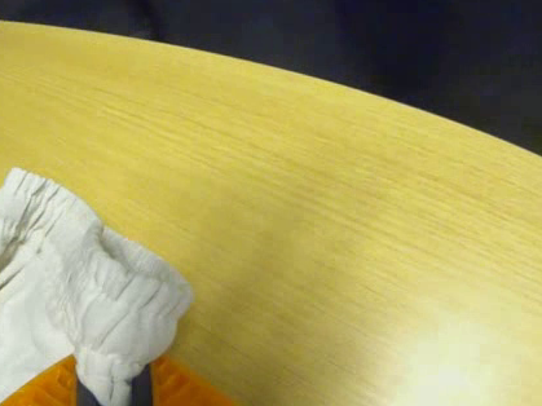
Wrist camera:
The surface at [190, 144] and the surface at [282, 335] differ in depth, and the closer of them is the surface at [282, 335].
The nearer to the camera, of the surface at [40, 198] and the surface at [42, 175], is the surface at [40, 198].
In camera coordinates, the surface at [393, 287] has a depth of 17.9 centimeters.
From where the picture was taken, the surface at [304, 369] is about 16.5 centimeters away.
